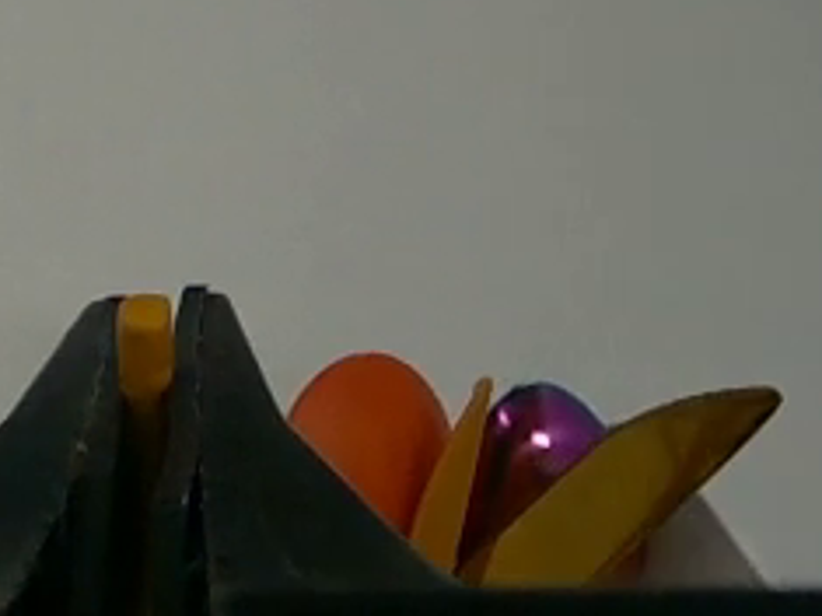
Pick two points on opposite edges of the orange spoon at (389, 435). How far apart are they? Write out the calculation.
Real span ≈ 2.4 cm
Edges: (323, 369), (432, 478)
Span in the image = √((432 − 323)² + (478 − 369)²) = 154 px
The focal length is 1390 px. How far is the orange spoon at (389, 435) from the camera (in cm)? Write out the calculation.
Distance = focal length × real span ÷ span in the image = 1390 × 2.4 ÷ 154 = 21.7 cm
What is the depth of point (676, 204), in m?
0.438
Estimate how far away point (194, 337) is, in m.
0.129
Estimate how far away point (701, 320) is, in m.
0.418
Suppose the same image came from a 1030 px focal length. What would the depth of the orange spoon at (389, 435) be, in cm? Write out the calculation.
Distance = focal length × real span ÷ span in the image = 1030 × 2.4 ÷ 154 = 16.1 cm
